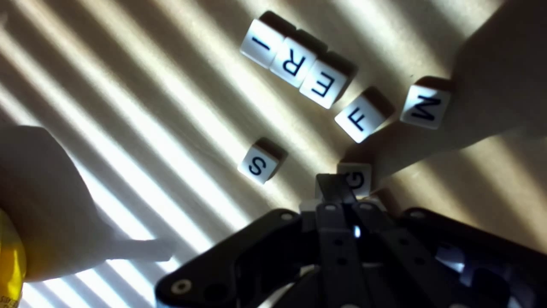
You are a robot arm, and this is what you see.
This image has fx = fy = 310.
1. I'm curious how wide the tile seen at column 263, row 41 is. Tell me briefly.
Just about 0.7 inches.
